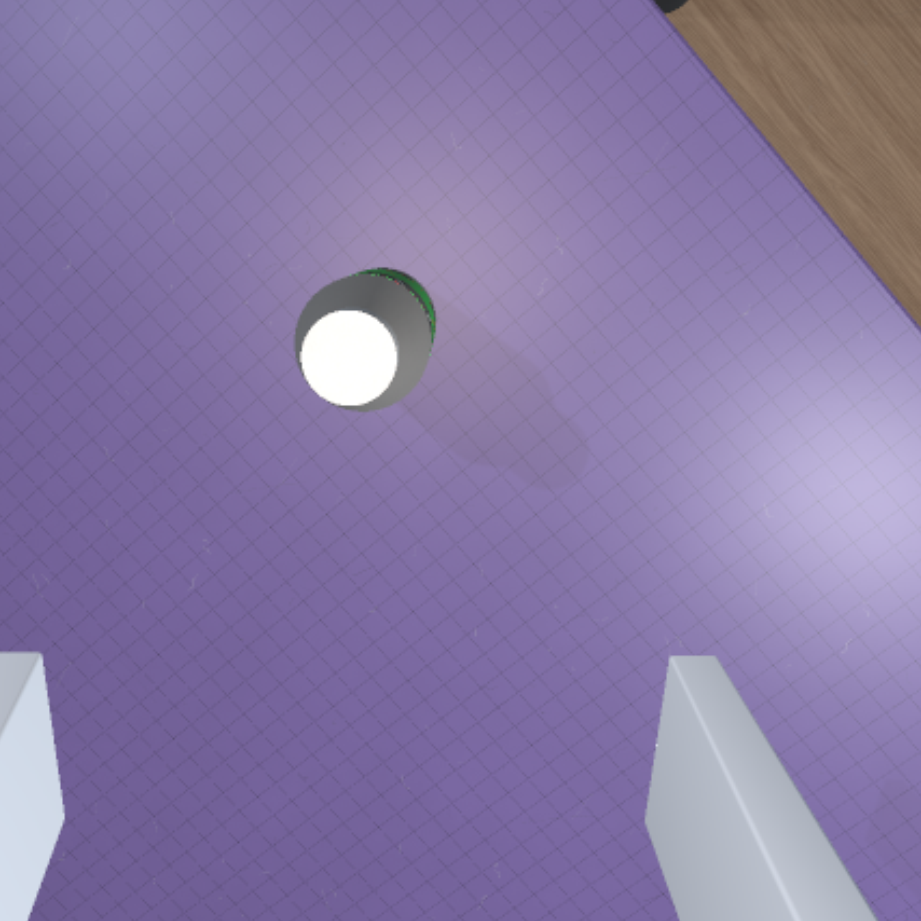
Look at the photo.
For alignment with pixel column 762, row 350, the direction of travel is right.
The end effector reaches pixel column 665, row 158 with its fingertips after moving 13cm right, 2cm up and 34cm forward.
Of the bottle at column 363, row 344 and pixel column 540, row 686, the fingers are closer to the bottle at column 363, row 344.
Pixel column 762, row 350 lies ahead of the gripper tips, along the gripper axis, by 32cm.
